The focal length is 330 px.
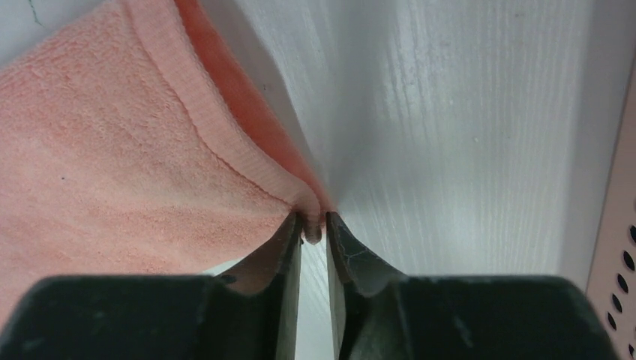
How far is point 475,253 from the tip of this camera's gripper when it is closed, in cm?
8.8

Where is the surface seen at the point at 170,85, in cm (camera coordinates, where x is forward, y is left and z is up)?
(11.4, 5.1, 3.4)

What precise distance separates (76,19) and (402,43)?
0.372ft

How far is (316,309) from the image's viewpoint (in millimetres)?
205

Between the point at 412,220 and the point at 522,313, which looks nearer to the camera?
the point at 522,313

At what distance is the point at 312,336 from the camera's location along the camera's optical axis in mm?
224

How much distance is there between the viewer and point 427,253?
16.8 centimetres

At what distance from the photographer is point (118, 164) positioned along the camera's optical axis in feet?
0.43

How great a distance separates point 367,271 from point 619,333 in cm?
15.5

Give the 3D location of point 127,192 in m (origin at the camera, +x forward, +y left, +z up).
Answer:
(0.140, 0.082, -0.005)

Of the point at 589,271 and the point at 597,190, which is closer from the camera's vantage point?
the point at 597,190

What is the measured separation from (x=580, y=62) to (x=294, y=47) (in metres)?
0.10

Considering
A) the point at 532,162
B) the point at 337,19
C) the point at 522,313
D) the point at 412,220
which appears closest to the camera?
the point at 522,313

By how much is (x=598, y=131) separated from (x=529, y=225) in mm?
50

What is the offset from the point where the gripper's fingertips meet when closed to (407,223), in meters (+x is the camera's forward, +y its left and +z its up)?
(0.008, -0.046, -0.004)

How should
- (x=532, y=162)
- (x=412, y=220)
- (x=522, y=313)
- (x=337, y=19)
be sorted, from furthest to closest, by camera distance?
1. (x=412, y=220)
2. (x=532, y=162)
3. (x=337, y=19)
4. (x=522, y=313)

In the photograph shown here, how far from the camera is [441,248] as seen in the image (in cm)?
16.6

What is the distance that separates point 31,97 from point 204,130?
6.4 cm

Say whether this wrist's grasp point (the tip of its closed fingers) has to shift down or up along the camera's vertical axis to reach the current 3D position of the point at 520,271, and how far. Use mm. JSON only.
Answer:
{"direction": "down", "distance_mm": 31}

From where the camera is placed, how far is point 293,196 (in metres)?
0.14

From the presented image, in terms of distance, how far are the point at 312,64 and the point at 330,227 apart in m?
0.06

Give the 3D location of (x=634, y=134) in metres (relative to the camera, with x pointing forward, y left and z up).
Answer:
(0.112, -0.111, 0.016)

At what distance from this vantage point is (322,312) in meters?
0.21

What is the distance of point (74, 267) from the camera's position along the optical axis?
0.596ft

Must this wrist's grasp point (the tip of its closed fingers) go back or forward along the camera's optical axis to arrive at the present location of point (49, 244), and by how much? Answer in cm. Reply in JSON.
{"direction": "forward", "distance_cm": 2.0}

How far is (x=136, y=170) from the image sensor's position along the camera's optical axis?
13.2 centimetres

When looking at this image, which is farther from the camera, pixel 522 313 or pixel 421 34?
pixel 421 34
